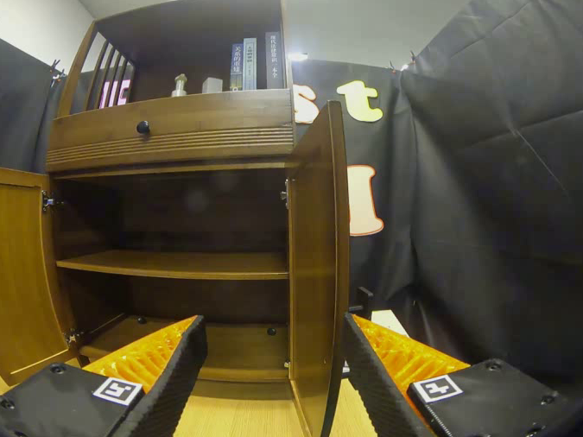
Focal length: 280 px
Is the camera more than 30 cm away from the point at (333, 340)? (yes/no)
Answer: no
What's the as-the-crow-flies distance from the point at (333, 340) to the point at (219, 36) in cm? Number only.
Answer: 98.1
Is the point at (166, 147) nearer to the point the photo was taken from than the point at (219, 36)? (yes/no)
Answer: yes
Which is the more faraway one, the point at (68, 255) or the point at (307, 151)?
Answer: point at (68, 255)
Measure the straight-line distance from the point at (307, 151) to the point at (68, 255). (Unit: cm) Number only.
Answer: 66.1
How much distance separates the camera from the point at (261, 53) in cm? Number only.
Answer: 65.2
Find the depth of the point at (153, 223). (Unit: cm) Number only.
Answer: 84.9
